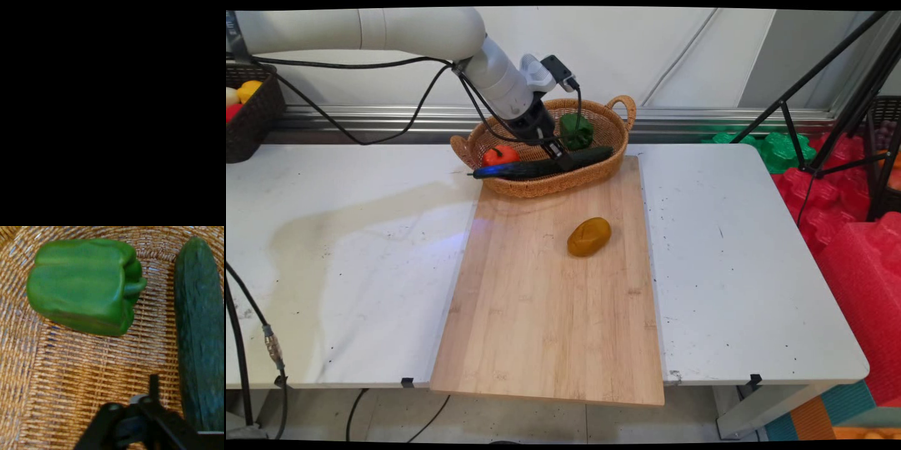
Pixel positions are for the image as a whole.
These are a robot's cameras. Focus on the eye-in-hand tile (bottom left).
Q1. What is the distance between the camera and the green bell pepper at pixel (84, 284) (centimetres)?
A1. The camera is 20 centimetres from the green bell pepper at pixel (84, 284).

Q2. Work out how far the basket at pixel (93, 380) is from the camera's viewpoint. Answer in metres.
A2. Around 0.25 metres.

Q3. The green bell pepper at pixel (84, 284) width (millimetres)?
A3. My estimate is 83 millimetres.

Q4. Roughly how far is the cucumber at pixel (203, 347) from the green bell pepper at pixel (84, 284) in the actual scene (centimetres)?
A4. They're about 10 centimetres apart.

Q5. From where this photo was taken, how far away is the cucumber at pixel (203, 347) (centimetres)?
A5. Somewhere near 20 centimetres.

